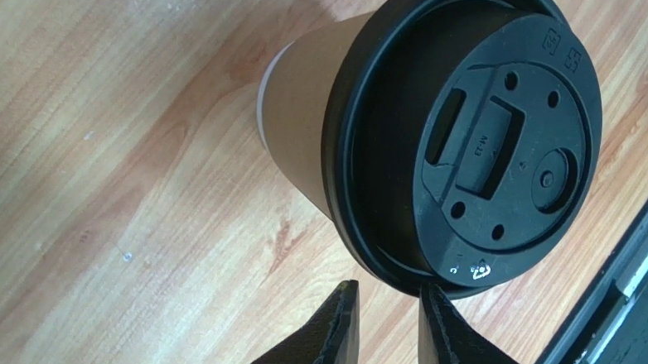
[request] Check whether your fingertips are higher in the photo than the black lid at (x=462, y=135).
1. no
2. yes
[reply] 1. no
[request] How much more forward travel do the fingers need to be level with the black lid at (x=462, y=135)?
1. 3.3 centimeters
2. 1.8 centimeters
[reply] 2. 1.8 centimeters
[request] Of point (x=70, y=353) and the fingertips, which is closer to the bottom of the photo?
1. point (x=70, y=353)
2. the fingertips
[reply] 1. point (x=70, y=353)
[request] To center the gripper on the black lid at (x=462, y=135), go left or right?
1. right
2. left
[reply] 1. right
